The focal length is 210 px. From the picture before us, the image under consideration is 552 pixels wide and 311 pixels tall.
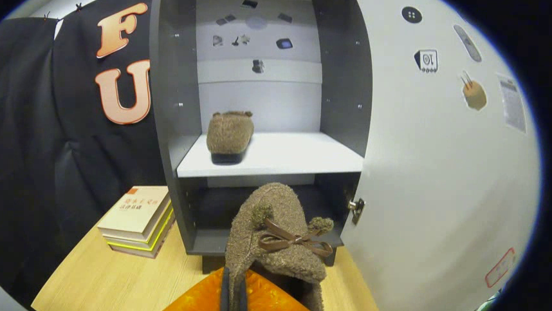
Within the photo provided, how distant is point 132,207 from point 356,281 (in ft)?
2.097

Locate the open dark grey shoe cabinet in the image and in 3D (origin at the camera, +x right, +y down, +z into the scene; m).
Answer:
(261,71), at (-0.028, -0.261, 0.531)

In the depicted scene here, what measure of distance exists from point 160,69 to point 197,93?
0.857ft

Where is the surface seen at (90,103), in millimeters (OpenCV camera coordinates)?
(-725, -288, 587)

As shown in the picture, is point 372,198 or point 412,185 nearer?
point 412,185

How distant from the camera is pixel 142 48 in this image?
22.12 inches

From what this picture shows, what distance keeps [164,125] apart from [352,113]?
0.358 metres

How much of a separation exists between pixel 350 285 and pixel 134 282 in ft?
1.710

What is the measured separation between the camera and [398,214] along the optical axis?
252mm

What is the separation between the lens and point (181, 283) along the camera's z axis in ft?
1.161

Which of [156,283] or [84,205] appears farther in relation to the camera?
[84,205]

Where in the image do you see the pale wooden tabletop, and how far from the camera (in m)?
[101,283], 0.279 m

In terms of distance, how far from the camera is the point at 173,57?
0.966 ft

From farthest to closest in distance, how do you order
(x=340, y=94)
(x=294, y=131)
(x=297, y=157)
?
(x=294, y=131)
(x=340, y=94)
(x=297, y=157)

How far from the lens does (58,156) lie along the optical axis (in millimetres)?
534

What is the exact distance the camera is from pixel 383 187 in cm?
29.3

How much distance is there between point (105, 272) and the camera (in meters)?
0.319

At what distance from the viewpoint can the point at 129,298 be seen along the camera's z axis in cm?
27.1

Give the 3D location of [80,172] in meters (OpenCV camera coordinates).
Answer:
(-0.848, 0.052, 0.631)
